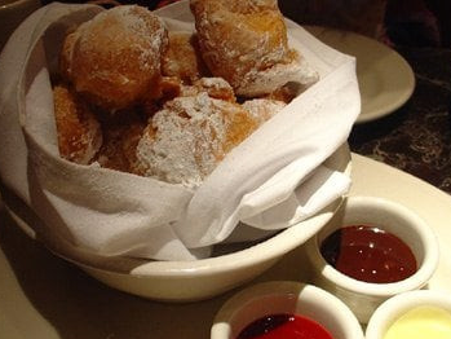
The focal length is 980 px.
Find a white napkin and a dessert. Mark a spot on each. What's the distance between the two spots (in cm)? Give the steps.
White napkin: at (150, 203), depth ≈ 44.8 cm
Dessert: at (116, 57), depth ≈ 47.0 cm
Difference in the image plane ≈ 7.2 cm
Depth difference = 47.0 - 44.8 = 2.2 cm
Total distance = sqrt(difference in the image plane^2 + depth difference^2) = sqrt(7.2^2 + 2.2^2) = 7.5 cm
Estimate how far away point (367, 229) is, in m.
0.54
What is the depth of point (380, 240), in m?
0.54
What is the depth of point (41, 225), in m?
0.47
